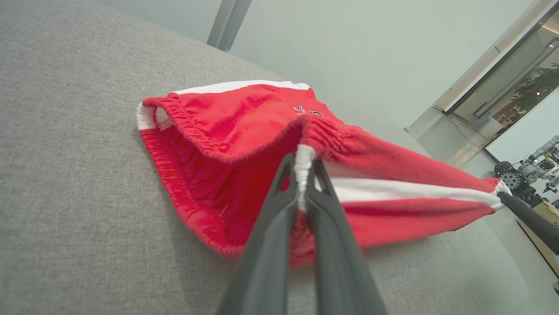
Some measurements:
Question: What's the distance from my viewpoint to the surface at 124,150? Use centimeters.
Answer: 18.2

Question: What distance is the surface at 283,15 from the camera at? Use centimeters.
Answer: 67.4

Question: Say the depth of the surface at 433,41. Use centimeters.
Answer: 86.1

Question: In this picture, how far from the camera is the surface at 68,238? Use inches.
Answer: 5.3

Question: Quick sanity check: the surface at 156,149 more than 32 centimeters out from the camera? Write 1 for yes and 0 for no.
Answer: 0

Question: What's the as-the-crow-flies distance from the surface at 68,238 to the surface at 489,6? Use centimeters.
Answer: 127.9

